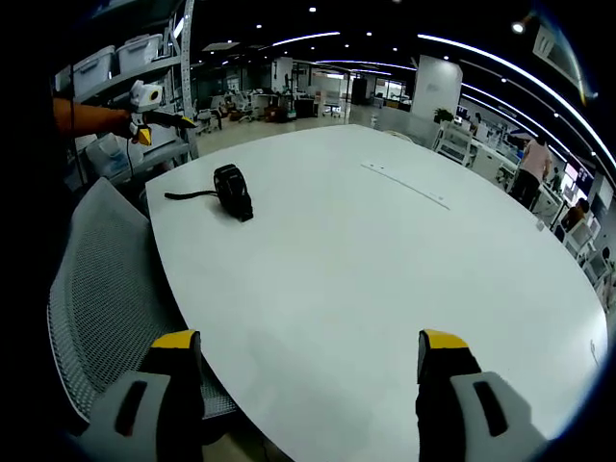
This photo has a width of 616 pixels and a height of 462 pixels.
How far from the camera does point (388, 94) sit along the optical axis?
4.612 m

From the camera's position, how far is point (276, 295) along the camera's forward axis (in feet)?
0.835

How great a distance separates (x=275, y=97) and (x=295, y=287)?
5333mm

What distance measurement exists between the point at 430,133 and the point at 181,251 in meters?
1.298

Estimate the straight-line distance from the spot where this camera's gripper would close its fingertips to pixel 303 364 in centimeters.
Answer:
9.9

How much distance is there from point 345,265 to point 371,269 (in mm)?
40

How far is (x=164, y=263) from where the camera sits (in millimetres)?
275

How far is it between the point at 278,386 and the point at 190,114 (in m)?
1.207

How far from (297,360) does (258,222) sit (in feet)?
0.803

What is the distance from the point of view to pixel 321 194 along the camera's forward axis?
43.6 centimetres

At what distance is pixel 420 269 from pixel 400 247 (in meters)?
0.052

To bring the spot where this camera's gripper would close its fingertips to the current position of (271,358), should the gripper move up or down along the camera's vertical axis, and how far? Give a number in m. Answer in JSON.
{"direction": "down", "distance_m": 0.070}

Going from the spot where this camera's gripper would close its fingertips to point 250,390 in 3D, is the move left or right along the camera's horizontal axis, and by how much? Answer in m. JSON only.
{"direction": "left", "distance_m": 0.067}

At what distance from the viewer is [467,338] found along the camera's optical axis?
0.200 metres

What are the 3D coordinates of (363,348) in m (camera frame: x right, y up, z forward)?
(0.060, -0.127, 0.204)

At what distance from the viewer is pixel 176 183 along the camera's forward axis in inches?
18.75

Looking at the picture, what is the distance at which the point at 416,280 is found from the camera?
0.912 ft

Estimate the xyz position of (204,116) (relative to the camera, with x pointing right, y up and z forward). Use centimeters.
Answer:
(-236.8, 269.8, 348.6)

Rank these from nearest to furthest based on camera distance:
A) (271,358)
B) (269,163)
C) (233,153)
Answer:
(271,358) < (269,163) < (233,153)

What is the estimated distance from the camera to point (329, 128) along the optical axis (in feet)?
3.117

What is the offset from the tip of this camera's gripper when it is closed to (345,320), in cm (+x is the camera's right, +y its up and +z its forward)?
(3.7, -3.9, 10.6)

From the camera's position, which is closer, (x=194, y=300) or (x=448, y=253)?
(x=194, y=300)

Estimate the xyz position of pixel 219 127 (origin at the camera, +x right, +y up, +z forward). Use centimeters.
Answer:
(-202.7, 246.5, 372.2)

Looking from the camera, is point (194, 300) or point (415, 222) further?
point (415, 222)

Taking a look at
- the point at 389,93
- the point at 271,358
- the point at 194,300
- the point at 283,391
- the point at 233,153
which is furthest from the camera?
the point at 389,93

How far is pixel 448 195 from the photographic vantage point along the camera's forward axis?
497 mm

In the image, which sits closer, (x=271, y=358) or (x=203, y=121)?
(x=271, y=358)
